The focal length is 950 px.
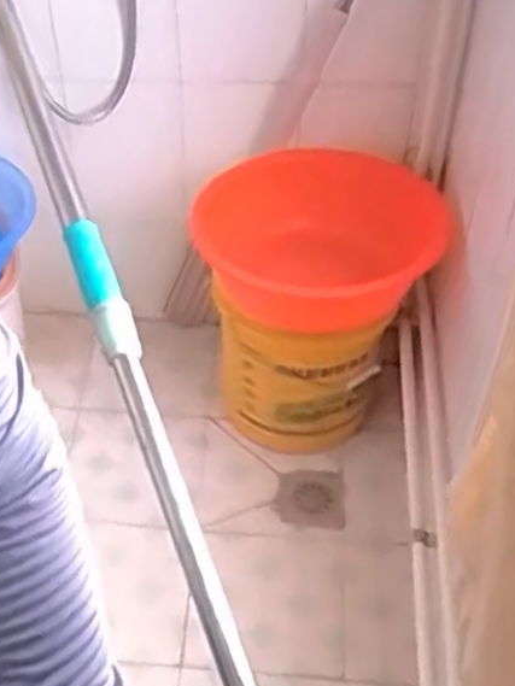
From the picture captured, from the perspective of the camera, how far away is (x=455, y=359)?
1437mm

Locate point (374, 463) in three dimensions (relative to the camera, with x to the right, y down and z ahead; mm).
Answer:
(199, 209, 1648)

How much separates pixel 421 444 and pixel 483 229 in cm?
39.4

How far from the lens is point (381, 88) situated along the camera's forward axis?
1.400 m

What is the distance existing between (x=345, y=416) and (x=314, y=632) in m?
0.393

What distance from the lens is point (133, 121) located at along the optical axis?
154.7 cm

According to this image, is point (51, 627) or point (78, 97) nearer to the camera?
point (51, 627)

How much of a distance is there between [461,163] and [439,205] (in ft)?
0.698

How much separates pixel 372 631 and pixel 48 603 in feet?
3.711

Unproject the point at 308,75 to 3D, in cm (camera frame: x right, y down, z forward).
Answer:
(7.3, -39.5, 142.0)

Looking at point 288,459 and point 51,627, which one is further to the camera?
point 288,459

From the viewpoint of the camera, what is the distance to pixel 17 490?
369 millimetres

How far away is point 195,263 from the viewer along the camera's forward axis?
171.8 cm

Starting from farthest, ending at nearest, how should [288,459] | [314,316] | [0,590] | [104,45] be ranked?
[288,459] → [104,45] → [314,316] → [0,590]

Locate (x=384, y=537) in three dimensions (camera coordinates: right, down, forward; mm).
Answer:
(205, 319, 1566)

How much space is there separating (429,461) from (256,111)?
1.981 ft

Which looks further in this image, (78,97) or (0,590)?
(78,97)

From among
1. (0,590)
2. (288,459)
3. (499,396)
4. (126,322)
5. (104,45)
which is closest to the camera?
(499,396)

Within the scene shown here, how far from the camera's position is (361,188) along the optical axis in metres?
1.426

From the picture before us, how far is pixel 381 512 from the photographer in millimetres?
1593

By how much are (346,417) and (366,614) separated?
1.101 feet

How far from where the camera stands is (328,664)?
140.3cm

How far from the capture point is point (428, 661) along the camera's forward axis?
138.5 cm
